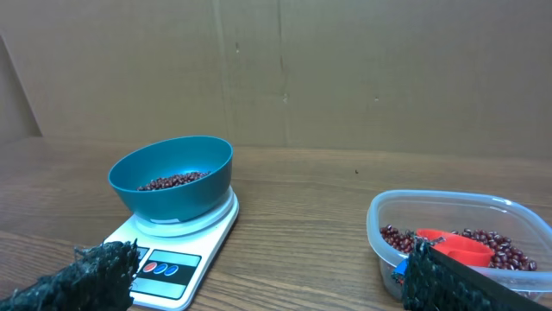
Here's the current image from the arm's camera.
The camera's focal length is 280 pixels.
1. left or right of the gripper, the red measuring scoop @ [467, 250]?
right
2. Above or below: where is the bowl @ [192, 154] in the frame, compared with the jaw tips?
Above
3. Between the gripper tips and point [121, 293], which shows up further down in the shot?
Point [121, 293]
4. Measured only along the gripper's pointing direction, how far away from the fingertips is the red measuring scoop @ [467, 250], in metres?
0.13
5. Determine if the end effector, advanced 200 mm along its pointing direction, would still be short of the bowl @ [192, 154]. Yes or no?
Yes
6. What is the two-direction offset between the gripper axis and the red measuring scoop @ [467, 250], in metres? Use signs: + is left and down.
-0.19, +0.13
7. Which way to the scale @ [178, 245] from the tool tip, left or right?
left
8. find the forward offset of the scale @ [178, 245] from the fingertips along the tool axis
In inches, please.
8
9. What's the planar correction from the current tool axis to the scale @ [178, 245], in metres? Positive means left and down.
+0.12, +0.17
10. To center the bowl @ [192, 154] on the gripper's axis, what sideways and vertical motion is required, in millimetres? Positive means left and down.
+136, +121
